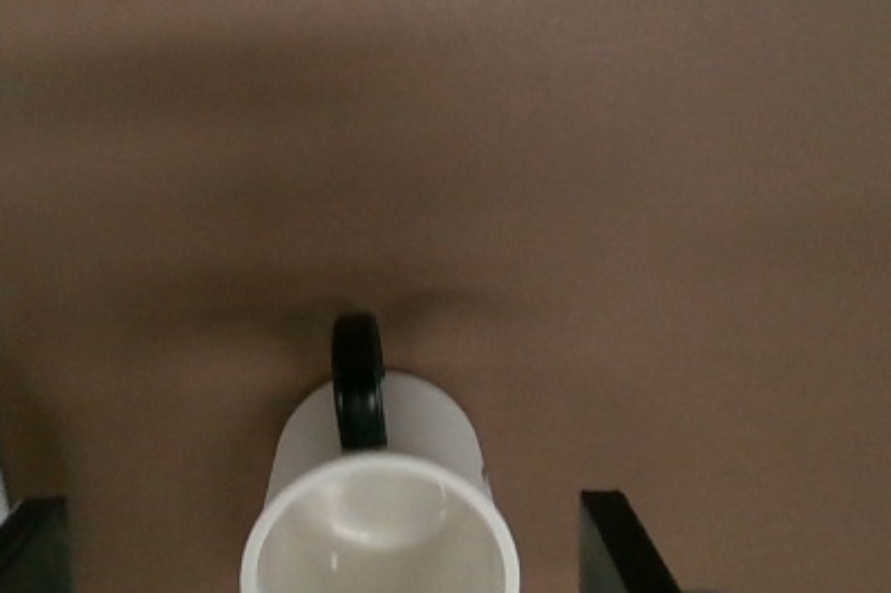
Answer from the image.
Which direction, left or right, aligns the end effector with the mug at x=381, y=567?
right

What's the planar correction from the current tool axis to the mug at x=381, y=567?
right by 1.3 cm and down by 12.5 cm

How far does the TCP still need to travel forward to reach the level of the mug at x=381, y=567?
19.5 cm

